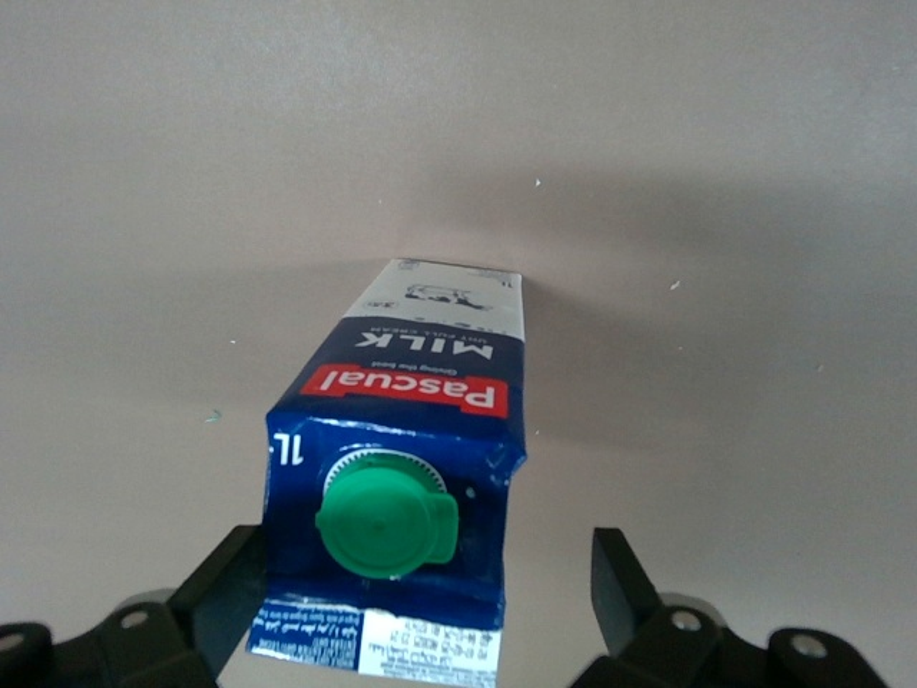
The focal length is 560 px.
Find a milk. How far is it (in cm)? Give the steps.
Pixel: (407, 429)
Edges: (268, 450), (511, 482)
Size in the image = √((511 − 268)² + (482 − 450)²) = 245 px
Physical size ≈ 6.4 cm
Distance from the camera = focal length × physical size ÷ size in the image = 560 × 6.4 ÷ 245 = 14.6 cm
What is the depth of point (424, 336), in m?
0.20
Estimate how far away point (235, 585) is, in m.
0.13
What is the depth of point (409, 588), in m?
0.15
